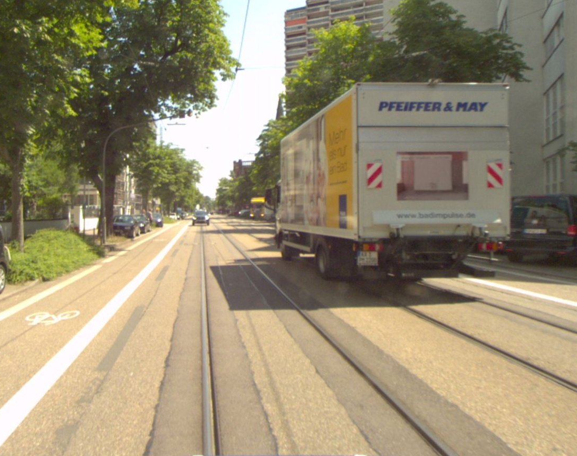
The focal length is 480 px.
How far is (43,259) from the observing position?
1209 centimetres

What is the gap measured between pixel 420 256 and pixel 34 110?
888 centimetres

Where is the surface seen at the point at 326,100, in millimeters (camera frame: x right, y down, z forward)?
(2627, -10622, 40969)

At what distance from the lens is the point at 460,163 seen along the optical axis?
7.19 metres

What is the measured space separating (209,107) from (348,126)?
2218cm

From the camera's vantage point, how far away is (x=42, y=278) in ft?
35.5

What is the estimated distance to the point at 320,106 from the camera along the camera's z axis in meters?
37.6

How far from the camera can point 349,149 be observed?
27.7 ft

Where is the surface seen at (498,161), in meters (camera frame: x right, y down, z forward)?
(2.80, -0.94, 7.37)

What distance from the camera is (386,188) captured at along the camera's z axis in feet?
23.0

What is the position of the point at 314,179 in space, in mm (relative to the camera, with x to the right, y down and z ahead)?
(427, -1041, 10558)

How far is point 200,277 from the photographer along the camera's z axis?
11.6 metres

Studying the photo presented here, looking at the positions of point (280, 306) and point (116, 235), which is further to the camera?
point (116, 235)

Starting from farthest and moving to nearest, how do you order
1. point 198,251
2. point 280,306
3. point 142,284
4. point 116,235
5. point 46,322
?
1. point 116,235
2. point 198,251
3. point 142,284
4. point 280,306
5. point 46,322

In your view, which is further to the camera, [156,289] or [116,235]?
[116,235]

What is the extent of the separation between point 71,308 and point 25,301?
1.64 meters

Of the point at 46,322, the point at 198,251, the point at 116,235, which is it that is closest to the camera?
the point at 46,322

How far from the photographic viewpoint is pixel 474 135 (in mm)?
7266

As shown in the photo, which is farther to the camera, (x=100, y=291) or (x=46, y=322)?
(x=100, y=291)

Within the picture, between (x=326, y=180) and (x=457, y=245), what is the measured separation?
3195 mm

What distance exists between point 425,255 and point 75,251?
1163 centimetres

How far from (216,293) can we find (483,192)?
4.93 metres

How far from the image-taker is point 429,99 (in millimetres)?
7069
